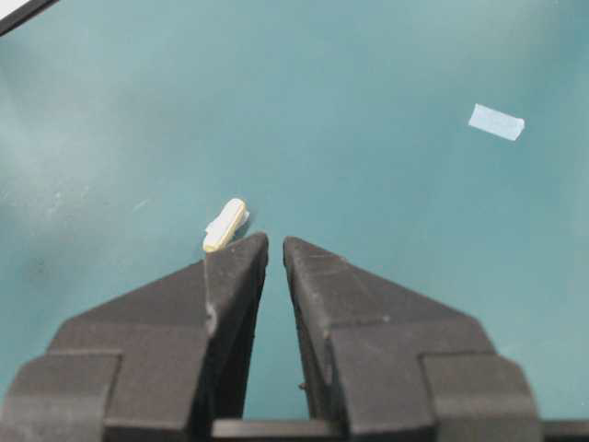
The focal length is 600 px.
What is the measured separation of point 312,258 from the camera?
0.131 metres

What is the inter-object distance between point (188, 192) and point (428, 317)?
161mm

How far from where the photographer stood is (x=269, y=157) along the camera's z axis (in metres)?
0.259

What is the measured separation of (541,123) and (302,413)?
8.26 inches

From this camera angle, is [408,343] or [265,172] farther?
[265,172]

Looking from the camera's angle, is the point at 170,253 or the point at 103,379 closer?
the point at 103,379

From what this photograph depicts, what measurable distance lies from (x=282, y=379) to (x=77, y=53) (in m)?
0.174

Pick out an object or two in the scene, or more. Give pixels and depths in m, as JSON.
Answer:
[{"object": "rod", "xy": [225, 223], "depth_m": 0.225}]

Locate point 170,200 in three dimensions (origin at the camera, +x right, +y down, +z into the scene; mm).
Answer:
(-47, -12, 235)

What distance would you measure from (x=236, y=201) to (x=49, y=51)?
116 millimetres

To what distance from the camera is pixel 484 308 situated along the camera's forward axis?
238mm

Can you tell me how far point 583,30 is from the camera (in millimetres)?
381

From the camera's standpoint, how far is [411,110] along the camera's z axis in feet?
0.979

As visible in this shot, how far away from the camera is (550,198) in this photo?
0.283 m

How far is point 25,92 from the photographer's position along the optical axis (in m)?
0.250

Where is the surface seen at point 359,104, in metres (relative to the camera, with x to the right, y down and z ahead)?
(0.033, -0.061, 0.293)

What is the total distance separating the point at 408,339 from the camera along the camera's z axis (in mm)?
86

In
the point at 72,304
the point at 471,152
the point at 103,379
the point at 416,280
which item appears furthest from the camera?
the point at 471,152
